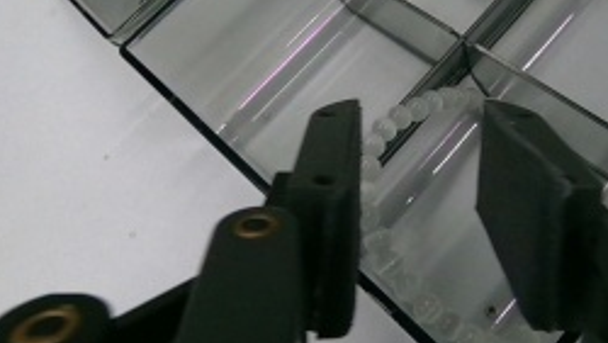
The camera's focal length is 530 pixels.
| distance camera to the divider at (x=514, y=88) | 13.2 centimeters |
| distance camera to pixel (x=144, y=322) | 7.0 centimeters |
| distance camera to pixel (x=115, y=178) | 18.4 centimeters |
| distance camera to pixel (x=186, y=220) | 16.8 centimeters |
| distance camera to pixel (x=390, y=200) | 14.5 centimeters |
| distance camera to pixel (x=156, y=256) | 16.7 centimeters |
